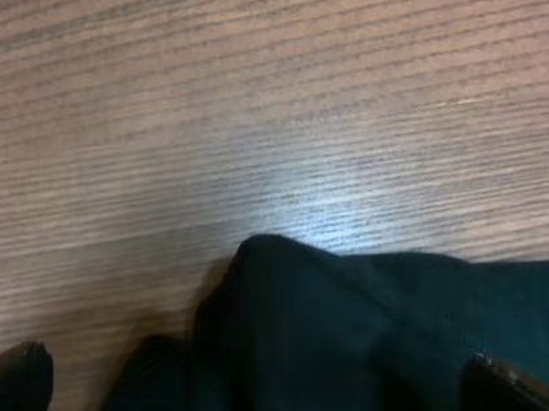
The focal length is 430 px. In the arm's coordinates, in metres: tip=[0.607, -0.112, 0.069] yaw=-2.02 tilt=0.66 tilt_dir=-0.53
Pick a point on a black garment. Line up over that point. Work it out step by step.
Black garment: at (318, 365)
Going straight down, the gripper lands at: (246, 340)
Gap right in the image ≈ 0.028 m
Gap up in the image ≈ -0.009 m
Image right, in the arm's axes = (cos(yaw), sin(yaw)) = (cos(-2.02), sin(-2.02)) = (-0.434, -0.901)
Image up, in the arm's axes = (-sin(yaw), cos(yaw)) = (0.901, -0.434)
Move = gap right × image right + gap up × image up = 0.028 × (-0.434, -0.901) + (-0.009) × (0.901, -0.434) = (-0.020, -0.021) m
Target = tip + move = (0.607, -0.112) + (-0.020, -0.021) = (0.587, -0.133) m
Distance to move = √((-0.020)² + (-0.021)²) = 0.029 m
Already lined up (within 0.02 m)? 0.029 ≥ 0.02, so no
